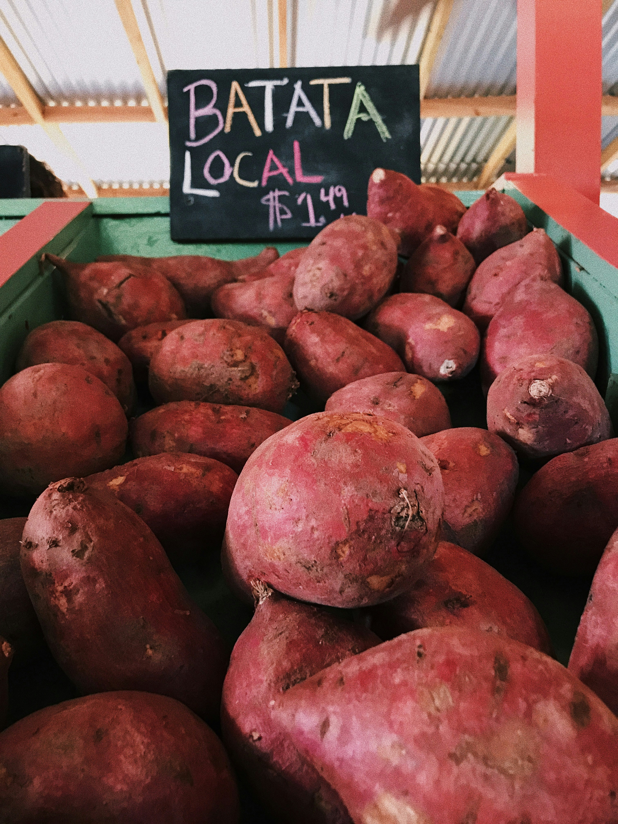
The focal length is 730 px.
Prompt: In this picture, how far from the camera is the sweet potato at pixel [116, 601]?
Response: 40.6 centimeters

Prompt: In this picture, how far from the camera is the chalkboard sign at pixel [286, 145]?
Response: 79.6 centimeters

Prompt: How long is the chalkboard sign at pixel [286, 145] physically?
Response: 27.7 centimeters

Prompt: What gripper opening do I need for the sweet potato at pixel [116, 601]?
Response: 8.3 centimeters

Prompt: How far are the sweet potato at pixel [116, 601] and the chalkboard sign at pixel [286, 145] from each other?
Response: 56.1 centimeters

